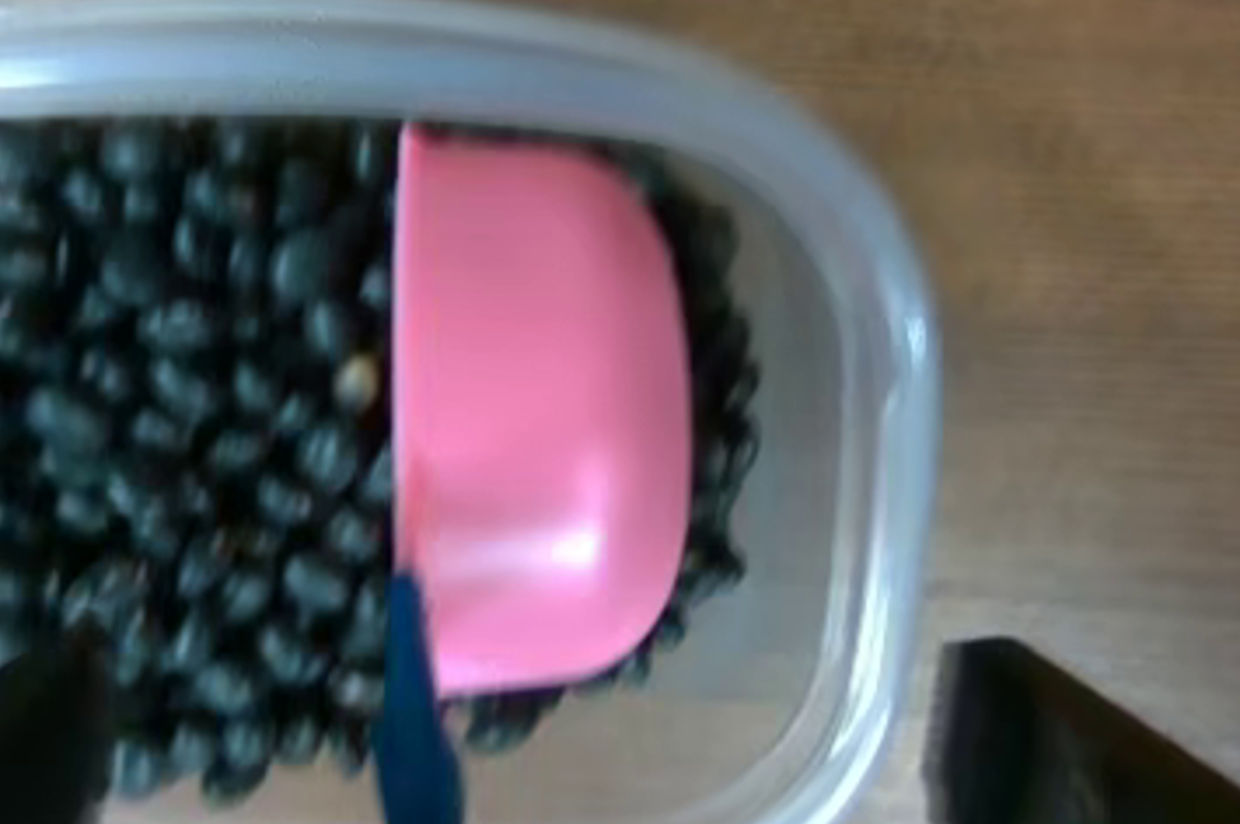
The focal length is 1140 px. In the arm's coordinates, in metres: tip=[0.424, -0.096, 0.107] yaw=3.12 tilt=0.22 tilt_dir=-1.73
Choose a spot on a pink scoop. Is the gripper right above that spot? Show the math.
Pink scoop: pixel (539, 315)
Going straight down, the gripper lands at: (531, 523)
Offset right in the picture ≈ 0.001 m
Offset up in the picture ≈ 0.022 m
Picture right, in the arm's axes = (cos(yaw), sin(yaw)) = (cos(3.12), sin(3.12)) = (-1.000, 0.022)
Picture up, in the arm's axes = (-sin(yaw), cos(yaw)) = (-0.022, -1.000)
Move = offset right · picture right + offset up · picture up = 0.001 · (-1.000, 0.022) + 0.022 · (-0.022, -1.000) = (-0.001, -0.022) m
Goal = tip + move = (0.424, -0.096) + (-0.001, -0.022) = (0.423, -0.118) m
Distance to move = √((-0.001)² + (-0.022)²) = 0.022 m
Lined up (within 0.02 m)? 0.022 ≥ 0.02, so no
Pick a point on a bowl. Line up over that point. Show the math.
Bowl: pixel (672, 794)
Going straight down, the gripper lands at: (531, 523)
Offset right in the picture ≈ 0.030 m
Offset up in the picture ≈ -0.097 m
Picture right, in the arm's axes = (cos(yaw), sin(yaw)) = (cos(3.12), sin(3.12)) = (-1.000, 0.022)
Picture up, in the arm's axes = (-sin(yaw), cos(yaw)) = (-0.022, -1.000)
Move = offset right · picture right + offset up · picture up = 0.030 · (-1.000, 0.022) + (-0.097) · (-0.022, -1.000) = (-0.028, 0.098) m
Goal = tip + move = (0.424, -0.096) + (-0.028, 0.098) = (0.396, 0.002) m
Distance to move = √((-0.028)² + 0.098²) = 0.102 m
Lined up already (within 0.02 m)? 0.102 ≥ 0.02, so no
